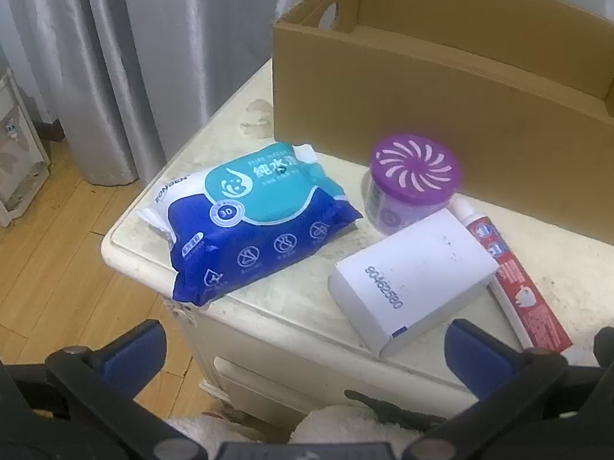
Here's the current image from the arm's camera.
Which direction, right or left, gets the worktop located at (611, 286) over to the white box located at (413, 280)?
left
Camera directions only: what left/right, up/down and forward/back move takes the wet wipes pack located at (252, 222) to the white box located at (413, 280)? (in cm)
10.4 cm right, 3.8 cm down, 0.1 cm back
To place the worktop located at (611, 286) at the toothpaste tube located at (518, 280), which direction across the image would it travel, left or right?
left
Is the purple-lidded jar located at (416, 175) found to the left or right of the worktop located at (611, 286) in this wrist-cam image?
left
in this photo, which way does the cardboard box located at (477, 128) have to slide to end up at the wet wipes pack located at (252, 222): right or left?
left
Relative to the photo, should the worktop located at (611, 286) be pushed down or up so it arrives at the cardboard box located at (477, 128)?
up
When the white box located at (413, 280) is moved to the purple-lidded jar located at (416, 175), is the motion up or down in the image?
up
